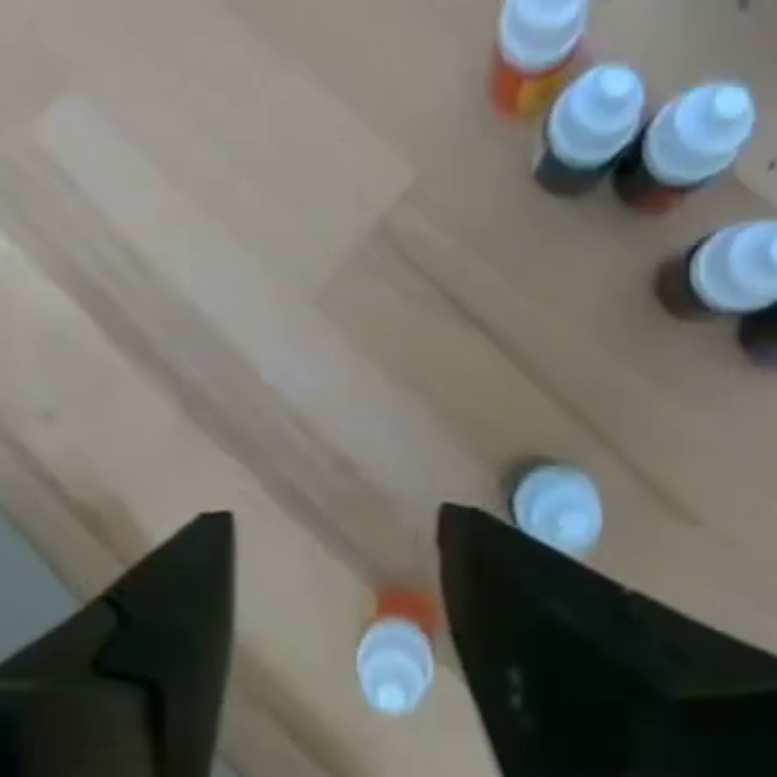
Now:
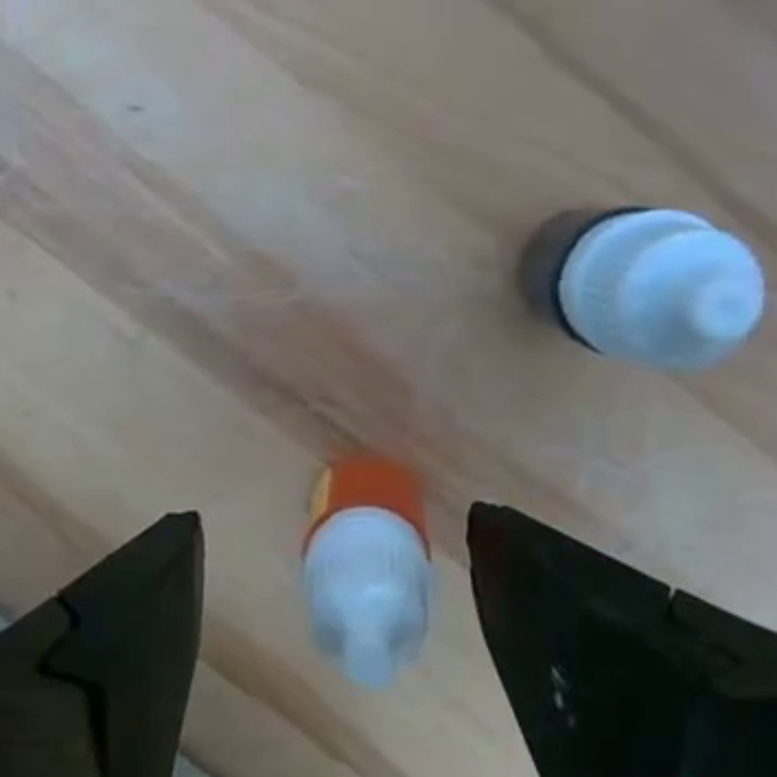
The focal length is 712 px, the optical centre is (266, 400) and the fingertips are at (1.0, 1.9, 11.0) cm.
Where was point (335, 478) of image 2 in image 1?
[379, 600]
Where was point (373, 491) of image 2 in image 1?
[402, 609]
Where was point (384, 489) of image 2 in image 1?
[409, 609]
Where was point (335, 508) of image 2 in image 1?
[378, 617]
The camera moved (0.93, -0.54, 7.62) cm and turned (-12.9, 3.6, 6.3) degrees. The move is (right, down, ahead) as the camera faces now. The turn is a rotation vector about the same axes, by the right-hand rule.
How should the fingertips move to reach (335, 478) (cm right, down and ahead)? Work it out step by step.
In image 1: (379, 600)
Lens distortion: small
Without the rotation = (379, 600) rotated by (12.9, -3.6, -6.3) degrees = (342, 424)
Parallax in y = 424 - 478 = -54 px
Pixels from centre = 424 - 400 = 24 px
Depth = (focal length * move down - pixels from centre * move ahead) / parallax = (712 * (-0.54) - 24 * 7.62) / (-54) = (-384.48 - 182.88) / (-54) = -567.36 / (-54) = 10.5 cm
Right of the camera = (x - centre x) * depth / focal length = (335 - 266) * 10.5 / 712 = 1.0 cm
Down from the camera = (y - centre y) * depth / focal length = (478 - 400) * 10.5 / 712 = 1.2 cm
Offset = (right, down, depth) - fingertips = (1.0, 1.2, 10.5) - (1.0, 1.9, 11.0) = (0.0, -0.7, -0.5) cm
Would the fingertips close on that exact spot? yes
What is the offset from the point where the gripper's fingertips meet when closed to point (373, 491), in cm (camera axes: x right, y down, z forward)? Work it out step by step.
In image 1: (402, 609)
Lens distortion: small
Without the rotation = (402, 609) rotated by (12.9, -3.6, -6.3) degrees = (364, 429)
Parallax in y = 429 - 491 = -62 px
Pixels from centre = 429 - 400 = 29 px
Depth = (focal length * move down - pixels from centre * move ahead) / parallax = (712 * (-0.54) - 29 * 7.62) / (-62) = (-384.48 - 220.98) / (-62) = -605.46 / (-62) = 9.8 cm
Right of the camera = (x - centre x) * depth / focal length = (373 - 266) * 9.8 / 712 = 1.5 cm
Down from the camera = (y - centre y) * depth / focal length = (491 - 400) * 9.8 / 712 = 1.3 cm
Offset = (right, down, depth) - fingertips = (1.5, 1.3, 9.8) - (1.0, 1.9, 11.0) = (0.5, -0.6, -1.2) cm
Would the fingertips close on that exact spot? maybe
